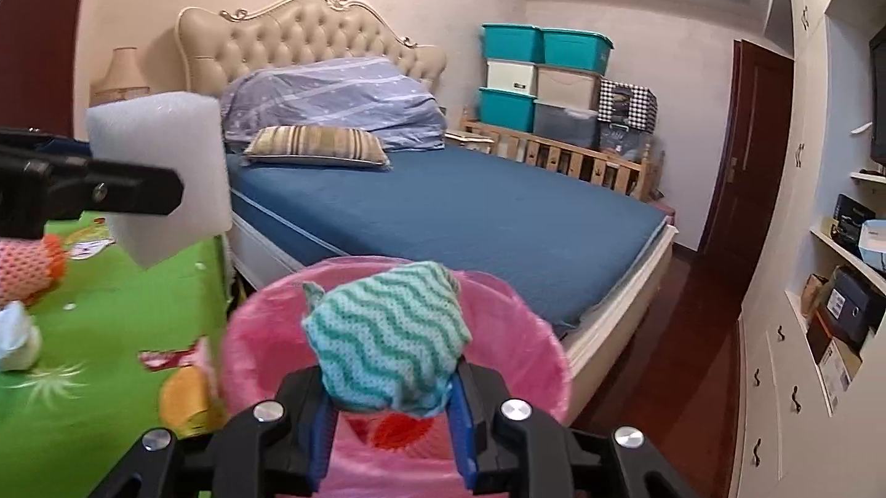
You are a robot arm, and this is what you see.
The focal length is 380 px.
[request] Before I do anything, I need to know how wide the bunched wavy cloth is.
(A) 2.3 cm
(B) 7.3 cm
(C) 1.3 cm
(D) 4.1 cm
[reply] D
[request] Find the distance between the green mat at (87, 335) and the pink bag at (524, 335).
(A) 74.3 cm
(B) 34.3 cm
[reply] B
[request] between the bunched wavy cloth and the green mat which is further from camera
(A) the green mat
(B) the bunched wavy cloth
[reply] A
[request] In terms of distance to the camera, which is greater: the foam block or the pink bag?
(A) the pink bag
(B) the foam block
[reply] A
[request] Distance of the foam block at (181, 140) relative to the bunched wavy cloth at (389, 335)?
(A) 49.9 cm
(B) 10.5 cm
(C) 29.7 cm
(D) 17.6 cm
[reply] B
